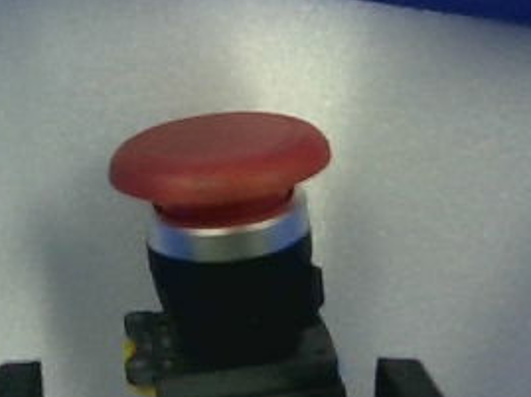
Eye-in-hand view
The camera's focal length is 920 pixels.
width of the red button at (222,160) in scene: 3.7 centimeters
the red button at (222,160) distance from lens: 15.5 centimeters
